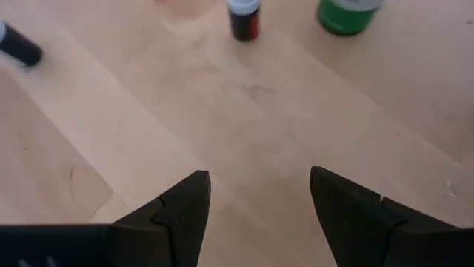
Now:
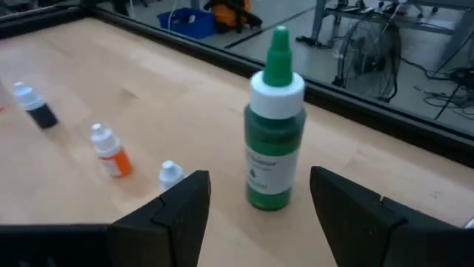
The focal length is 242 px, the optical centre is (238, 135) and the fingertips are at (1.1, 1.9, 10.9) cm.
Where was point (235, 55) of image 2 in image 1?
out of view
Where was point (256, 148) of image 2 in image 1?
out of view
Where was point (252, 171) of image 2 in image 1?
out of view
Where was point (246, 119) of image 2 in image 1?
out of view
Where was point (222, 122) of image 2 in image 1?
out of view
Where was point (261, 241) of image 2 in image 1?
[334, 66]
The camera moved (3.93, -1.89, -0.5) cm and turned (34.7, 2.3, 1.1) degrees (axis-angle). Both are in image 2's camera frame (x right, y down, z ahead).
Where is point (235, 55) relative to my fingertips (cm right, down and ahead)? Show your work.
Same point in image 1: out of view, so can't triangulate
Estimated depth ≈ 32.3 cm
Right of the camera = (x - centre x) × depth / focal length = (235 - 238) × 32.3 / 242 = -0.4 cm
Down from the camera = (y - centre y) × depth / focal length = (55 - 135) × 32.3 / 242 = -10.7 cm
From the fingertips = (right, down, depth) - fingertips = (-0.4, -10.7, 32.3) - (1.1, 1.9, 10.9) = (-1.5, -12.6, 21.4) cm
Between the fingers? no
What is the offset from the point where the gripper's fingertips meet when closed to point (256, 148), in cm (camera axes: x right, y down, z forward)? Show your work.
Same point in image 1: out of view, so can't triangulate
Estimated depth ≈ 13.9 cm
Right of the camera = (x - centre x) × depth / focal length = (256 - 238) × 13.9 / 242 = 1.0 cm
Down from the camera = (y - centre y) × depth / focal length = (148 - 135) × 13.9 / 242 = 0.7 cm
From the fingertips = (right, down, depth) - fingertips = (1.0, 0.7, 13.9) - (1.1, 1.9, 10.9) = (-0.1, -1.2, 3.0) cm
Between the fingers? no
